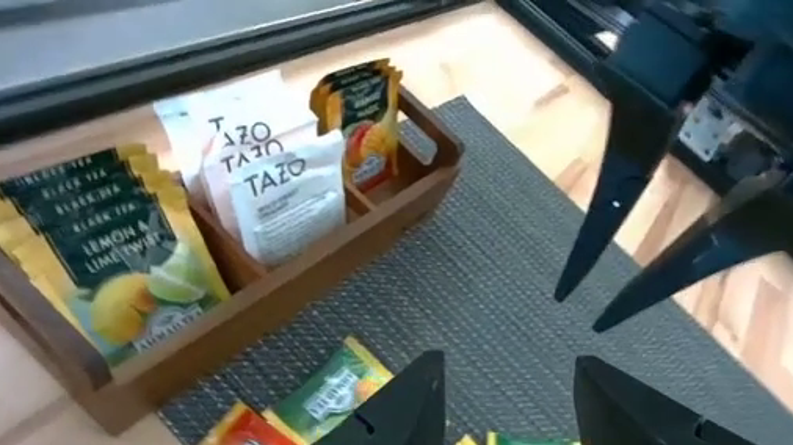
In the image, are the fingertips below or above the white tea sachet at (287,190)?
Below

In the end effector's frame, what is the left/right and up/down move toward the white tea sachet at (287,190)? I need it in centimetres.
Left by 10.3 centimeters, up by 1.4 centimeters

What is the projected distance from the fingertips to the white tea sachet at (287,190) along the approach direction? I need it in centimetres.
15.9 centimeters

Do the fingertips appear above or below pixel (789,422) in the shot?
Above

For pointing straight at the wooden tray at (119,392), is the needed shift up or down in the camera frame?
Down

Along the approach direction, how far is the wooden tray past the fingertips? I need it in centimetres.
7.2 centimeters

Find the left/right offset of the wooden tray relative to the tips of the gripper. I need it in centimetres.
Left by 14.7 centimeters

